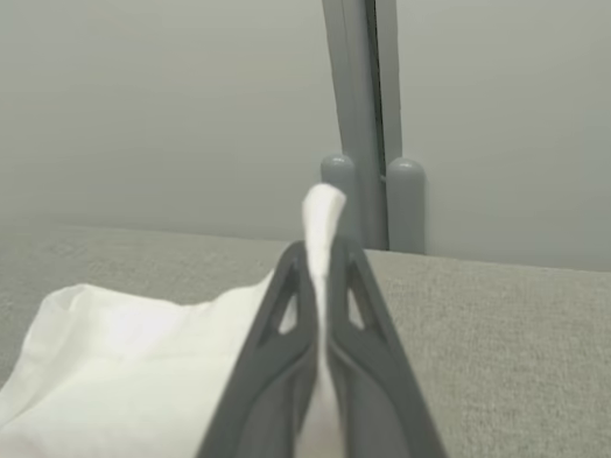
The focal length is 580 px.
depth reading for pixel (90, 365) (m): 0.145
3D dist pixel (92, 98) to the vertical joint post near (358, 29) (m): 0.327
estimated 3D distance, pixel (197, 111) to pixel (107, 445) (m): 0.534
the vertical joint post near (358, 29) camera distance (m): 0.521
